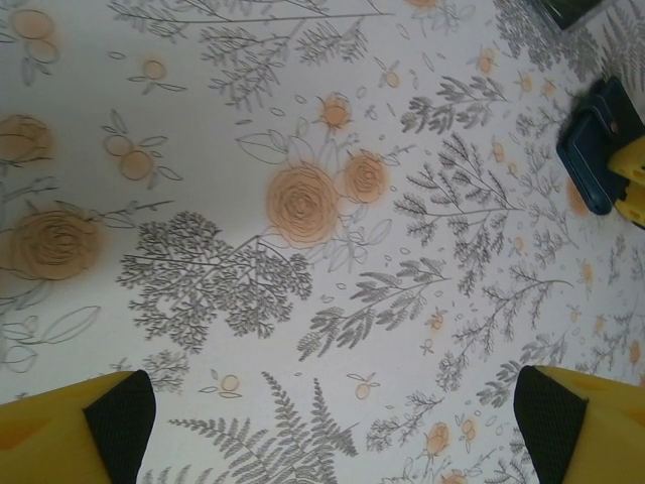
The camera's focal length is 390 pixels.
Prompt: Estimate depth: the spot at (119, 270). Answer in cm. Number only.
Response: 15.6

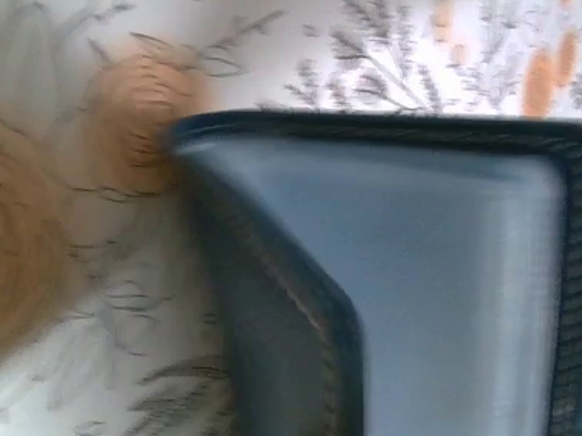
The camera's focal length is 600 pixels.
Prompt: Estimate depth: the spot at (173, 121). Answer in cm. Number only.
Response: 12.0

